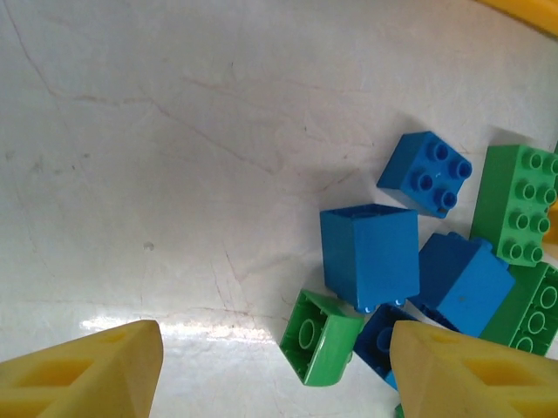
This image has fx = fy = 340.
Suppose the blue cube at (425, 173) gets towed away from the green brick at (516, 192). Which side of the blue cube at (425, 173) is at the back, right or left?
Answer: right
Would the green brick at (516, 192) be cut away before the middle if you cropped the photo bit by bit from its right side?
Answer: yes
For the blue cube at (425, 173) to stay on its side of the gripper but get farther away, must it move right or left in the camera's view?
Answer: right
